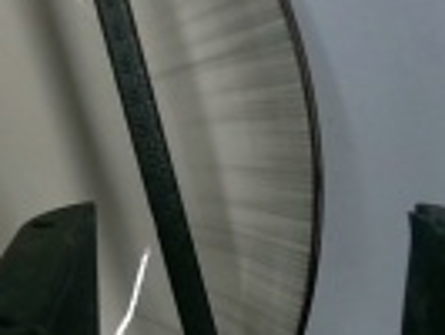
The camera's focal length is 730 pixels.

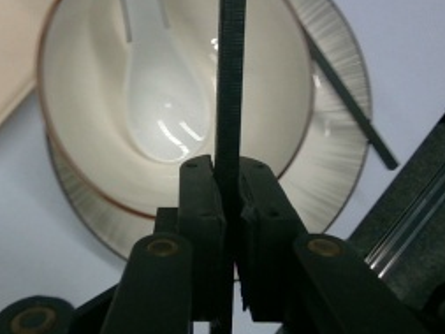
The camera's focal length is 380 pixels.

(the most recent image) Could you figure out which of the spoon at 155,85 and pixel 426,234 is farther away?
pixel 426,234
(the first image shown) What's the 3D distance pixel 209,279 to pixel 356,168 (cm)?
4.5
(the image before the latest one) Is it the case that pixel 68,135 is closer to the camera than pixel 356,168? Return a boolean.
True
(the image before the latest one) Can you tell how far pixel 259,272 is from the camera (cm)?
13.1
